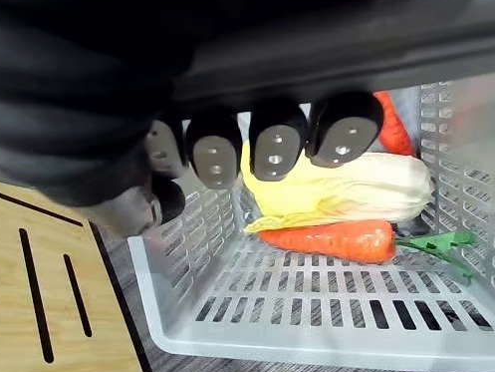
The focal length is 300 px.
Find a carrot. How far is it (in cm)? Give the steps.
Location: (329, 240)
Edge pixels: (264, 242), (392, 242)
Apparent size = 392 - 264 = 128 px
Physical size ≈ 12.6 cm
Depth = focal length * physical size / apparent size = 300 * 12.6 / 128 = 29.5 cm
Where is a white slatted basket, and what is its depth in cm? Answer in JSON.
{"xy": [324, 327], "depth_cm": 23.3}
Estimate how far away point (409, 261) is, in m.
0.277
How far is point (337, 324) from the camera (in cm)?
23.3
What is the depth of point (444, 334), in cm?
21.1
